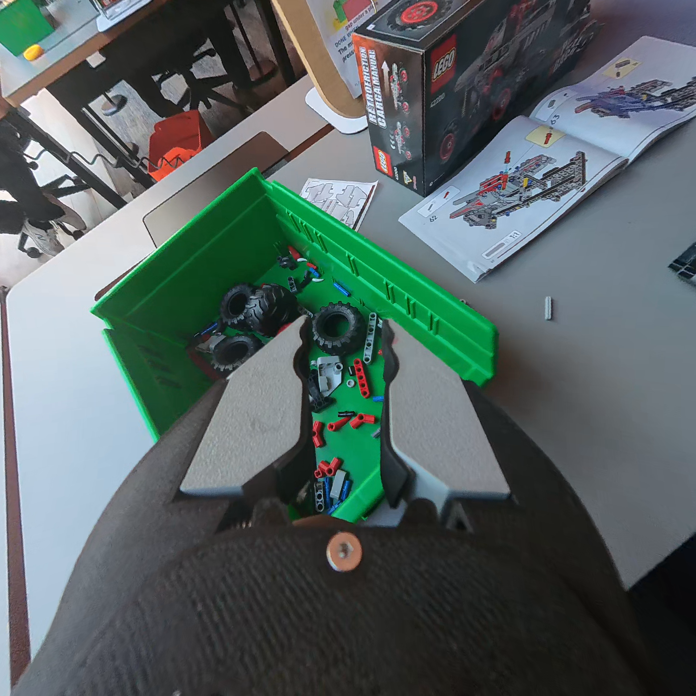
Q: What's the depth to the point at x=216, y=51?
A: Around 1623 millimeters.
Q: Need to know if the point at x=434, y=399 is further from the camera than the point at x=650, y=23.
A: no
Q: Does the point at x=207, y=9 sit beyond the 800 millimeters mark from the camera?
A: yes
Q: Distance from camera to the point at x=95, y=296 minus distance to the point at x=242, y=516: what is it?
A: The point at x=95, y=296 sits 379 millimeters further back.
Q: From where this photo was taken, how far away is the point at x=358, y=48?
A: About 277 millimeters from the camera.
